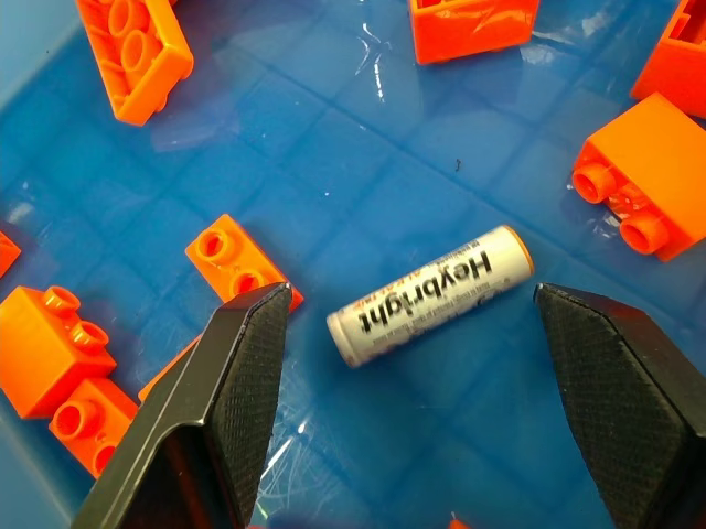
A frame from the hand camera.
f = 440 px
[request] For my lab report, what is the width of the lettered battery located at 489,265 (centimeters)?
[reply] Maybe 1.3cm.
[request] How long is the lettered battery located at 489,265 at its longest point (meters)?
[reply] Probably 0.050m.
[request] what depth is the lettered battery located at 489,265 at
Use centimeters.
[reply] Somewhere near 10.1cm.
